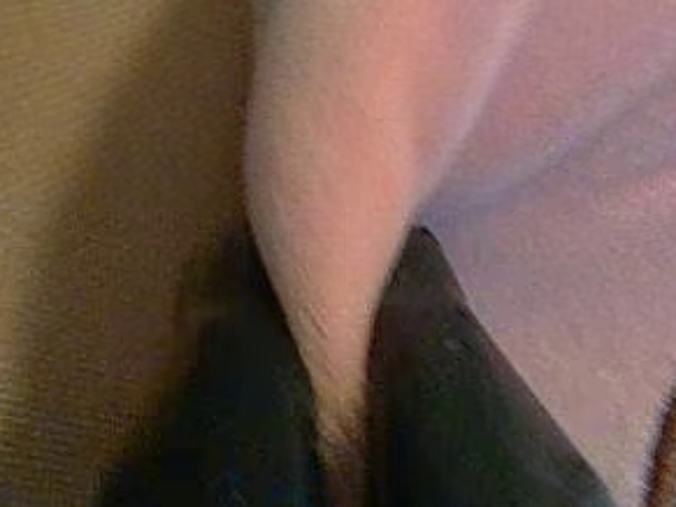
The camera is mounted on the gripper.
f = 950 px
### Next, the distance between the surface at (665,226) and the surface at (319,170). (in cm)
About 4.2 cm

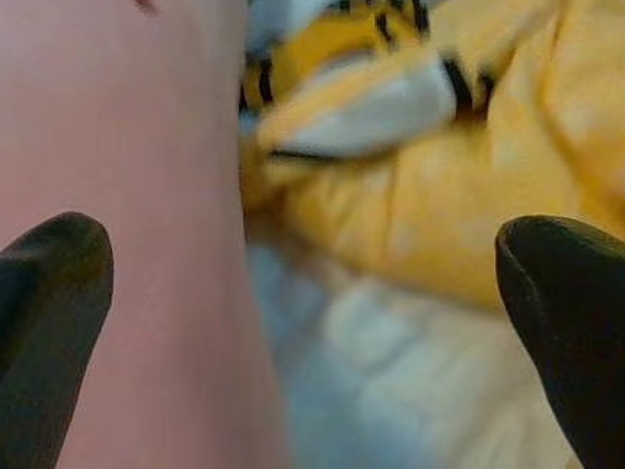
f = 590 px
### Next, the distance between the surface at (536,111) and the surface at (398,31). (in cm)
About 12.5 cm

